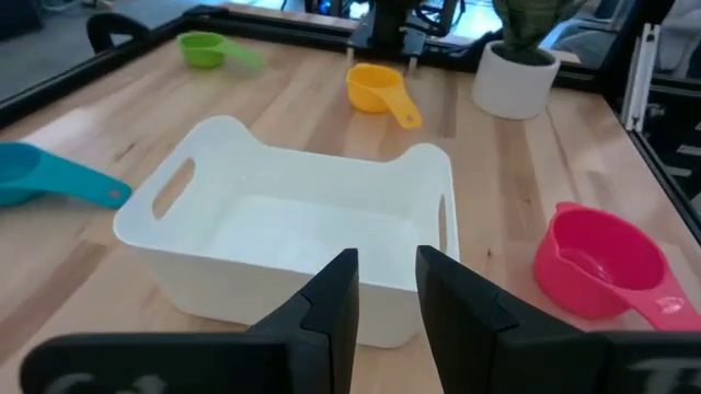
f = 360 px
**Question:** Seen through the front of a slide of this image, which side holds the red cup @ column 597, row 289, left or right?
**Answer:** Right

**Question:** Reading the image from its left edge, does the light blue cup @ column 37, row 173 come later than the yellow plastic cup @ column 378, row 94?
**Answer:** No

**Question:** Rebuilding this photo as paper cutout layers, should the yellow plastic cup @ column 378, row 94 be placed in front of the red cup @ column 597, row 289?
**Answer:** No

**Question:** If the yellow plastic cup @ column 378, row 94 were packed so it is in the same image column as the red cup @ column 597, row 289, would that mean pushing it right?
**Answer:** Yes

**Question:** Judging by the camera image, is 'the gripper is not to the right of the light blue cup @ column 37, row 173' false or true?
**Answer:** False

